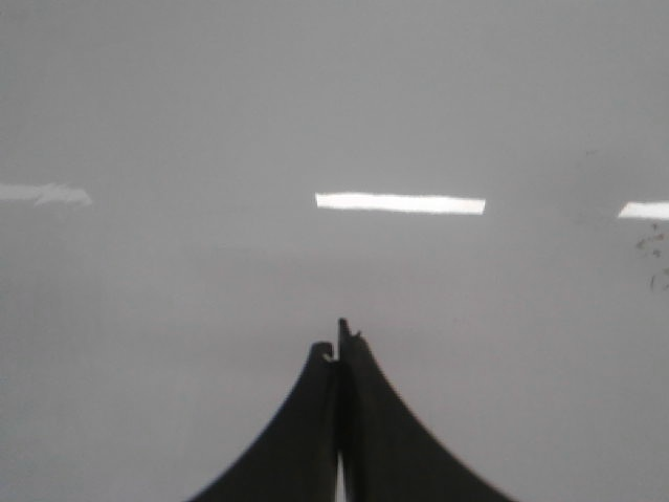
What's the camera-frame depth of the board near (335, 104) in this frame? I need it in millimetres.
445mm
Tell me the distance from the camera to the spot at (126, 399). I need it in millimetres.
449mm
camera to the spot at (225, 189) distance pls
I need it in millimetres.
446mm
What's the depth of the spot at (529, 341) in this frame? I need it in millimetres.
434mm
